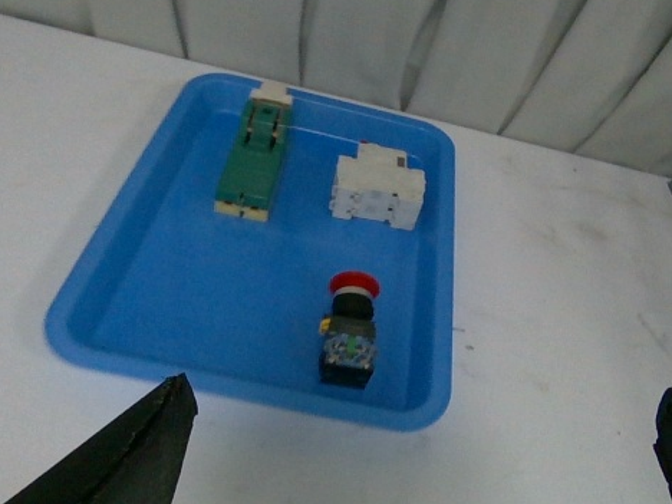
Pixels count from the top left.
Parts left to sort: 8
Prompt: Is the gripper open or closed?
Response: The gripper is open.

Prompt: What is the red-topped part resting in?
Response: A blue tray

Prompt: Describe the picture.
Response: A blue tray on a pale surface holds a green part, a white block-shaped device and a black part with a red round top, with dark gripper fingers at the edges of the view.

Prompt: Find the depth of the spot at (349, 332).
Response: 38.3 cm

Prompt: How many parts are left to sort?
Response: 8 parts

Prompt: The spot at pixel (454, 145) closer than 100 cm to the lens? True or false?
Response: true

